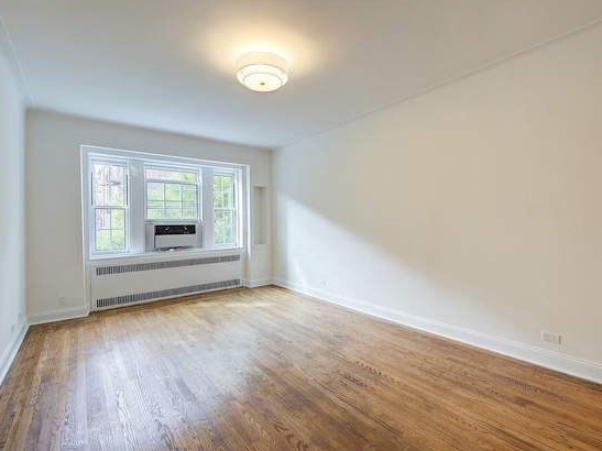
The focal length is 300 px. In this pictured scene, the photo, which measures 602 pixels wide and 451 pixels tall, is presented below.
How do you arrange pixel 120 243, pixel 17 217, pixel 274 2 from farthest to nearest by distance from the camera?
pixel 120 243
pixel 17 217
pixel 274 2

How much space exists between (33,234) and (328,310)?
13.1 feet

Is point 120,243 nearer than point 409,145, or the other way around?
point 409,145

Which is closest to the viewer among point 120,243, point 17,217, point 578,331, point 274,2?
point 274,2

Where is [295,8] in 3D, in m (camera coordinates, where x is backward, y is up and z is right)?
(-2.06, 1.50, -0.04)

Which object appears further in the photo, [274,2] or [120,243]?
[120,243]

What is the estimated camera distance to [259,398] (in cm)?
221

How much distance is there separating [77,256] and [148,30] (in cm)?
328

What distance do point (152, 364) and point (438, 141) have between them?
144 inches

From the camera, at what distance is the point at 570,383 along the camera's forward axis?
2330 mm

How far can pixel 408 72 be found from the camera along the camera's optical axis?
295 centimetres

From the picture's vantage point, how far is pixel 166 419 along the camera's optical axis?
1.99m

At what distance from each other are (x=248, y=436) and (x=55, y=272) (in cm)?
368

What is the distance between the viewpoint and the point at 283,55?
2.62m

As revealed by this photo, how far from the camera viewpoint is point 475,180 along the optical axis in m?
3.01

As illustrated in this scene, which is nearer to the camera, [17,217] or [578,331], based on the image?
[578,331]

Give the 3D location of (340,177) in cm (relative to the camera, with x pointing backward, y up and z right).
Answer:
(-453, 73, 60)

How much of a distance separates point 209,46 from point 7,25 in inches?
56.4

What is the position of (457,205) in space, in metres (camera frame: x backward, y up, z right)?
(-3.16, 0.22, 1.66)

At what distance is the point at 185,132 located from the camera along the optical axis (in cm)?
487

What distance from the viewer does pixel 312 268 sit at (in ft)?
16.8

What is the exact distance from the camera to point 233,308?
445 cm

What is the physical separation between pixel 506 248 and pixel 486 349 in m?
1.02
